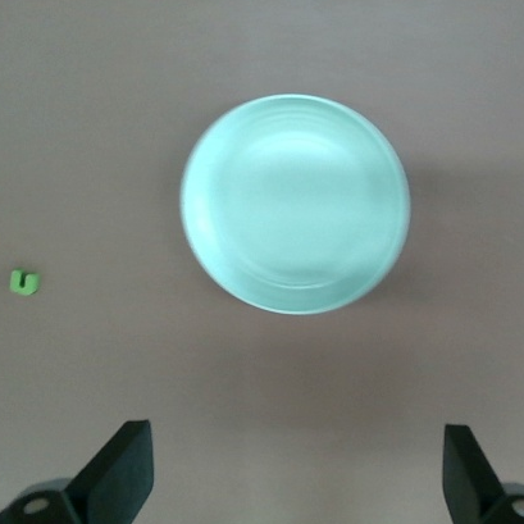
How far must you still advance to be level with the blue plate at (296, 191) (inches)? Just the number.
11.8

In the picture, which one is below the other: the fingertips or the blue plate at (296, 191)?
the fingertips

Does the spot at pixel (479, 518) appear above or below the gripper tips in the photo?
below

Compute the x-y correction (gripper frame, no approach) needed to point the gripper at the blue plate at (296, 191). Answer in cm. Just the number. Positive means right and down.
[-2.1, -8.3]

